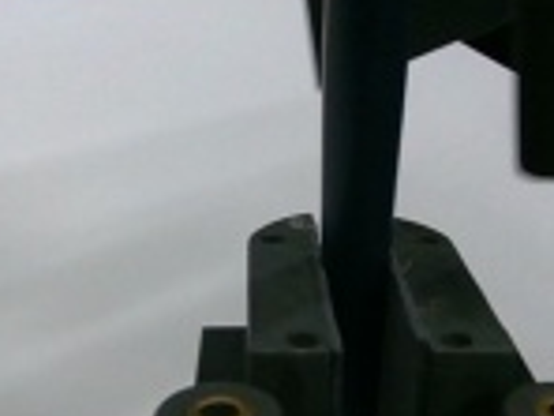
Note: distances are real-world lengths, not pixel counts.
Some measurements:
measured distance the spot at pixel column 260, row 110 to the spot at pixel column 552, row 58 = 34.0 cm
viewer distance to the spot at pixel column 65, row 118 = 36.1 cm
camera-to-spot at pixel column 552, row 16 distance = 8.3 cm
camera-to-spot at pixel column 9, row 80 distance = 37.5 cm
range the spot at pixel column 110, row 31 to the spot at pixel column 312, row 144 = 13.4 cm
the spot at pixel column 552, row 58 distance from viewpoint = 8.4 cm
